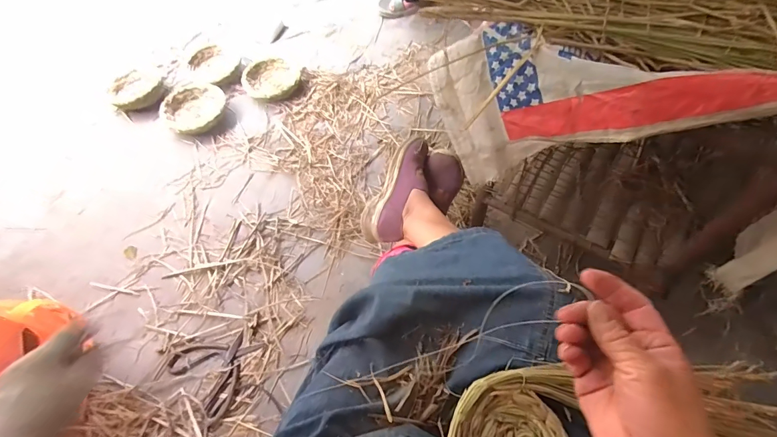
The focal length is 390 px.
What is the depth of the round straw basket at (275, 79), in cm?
124.7
